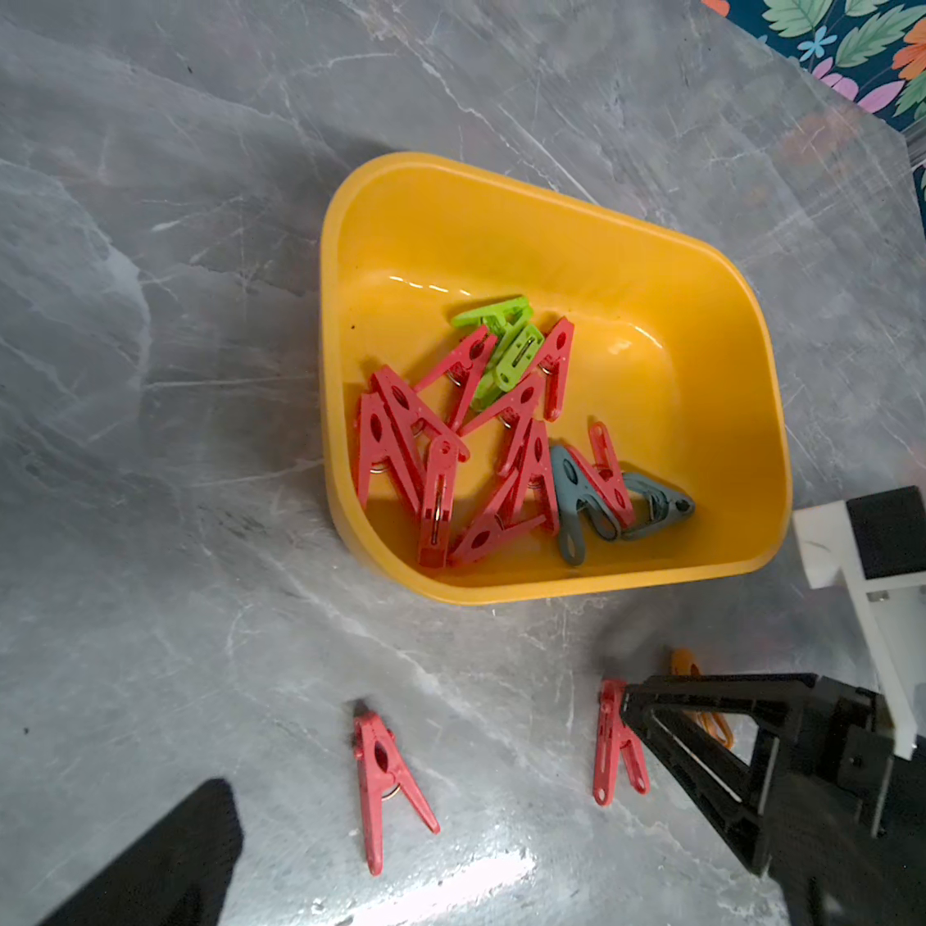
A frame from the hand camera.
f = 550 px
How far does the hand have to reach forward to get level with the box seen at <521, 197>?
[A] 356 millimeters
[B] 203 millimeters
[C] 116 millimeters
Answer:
[B]
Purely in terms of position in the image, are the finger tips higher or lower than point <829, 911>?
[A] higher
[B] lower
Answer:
[A]
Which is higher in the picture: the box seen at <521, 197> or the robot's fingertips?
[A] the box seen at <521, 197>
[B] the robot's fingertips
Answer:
[A]
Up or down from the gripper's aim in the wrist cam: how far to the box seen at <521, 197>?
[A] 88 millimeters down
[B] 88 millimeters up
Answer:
[B]
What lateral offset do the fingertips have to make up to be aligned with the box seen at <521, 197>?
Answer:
2 millimeters right
